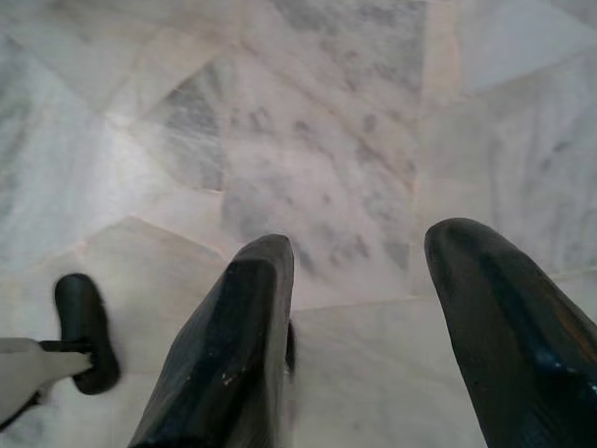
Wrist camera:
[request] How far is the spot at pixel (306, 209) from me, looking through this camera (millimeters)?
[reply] About 657 mm.
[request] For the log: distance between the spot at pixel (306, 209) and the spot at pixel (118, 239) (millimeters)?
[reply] About 315 mm.
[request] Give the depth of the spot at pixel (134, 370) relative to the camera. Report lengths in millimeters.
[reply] About 637 mm.
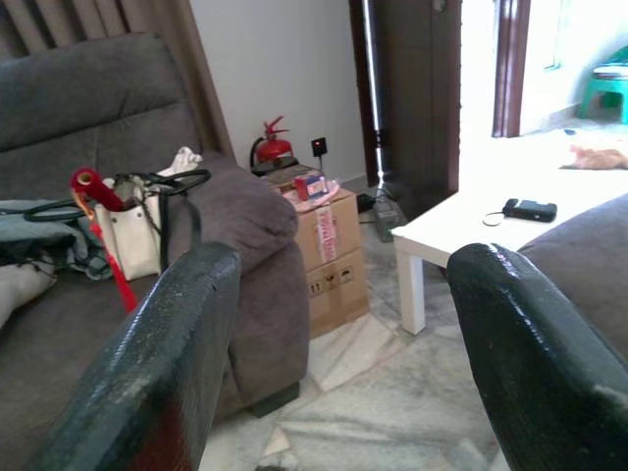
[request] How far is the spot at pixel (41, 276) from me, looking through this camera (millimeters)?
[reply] About 834 mm.
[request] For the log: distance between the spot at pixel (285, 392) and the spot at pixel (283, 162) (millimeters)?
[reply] About 828 mm.
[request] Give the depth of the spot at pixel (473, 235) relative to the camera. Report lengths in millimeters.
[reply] About 977 mm.
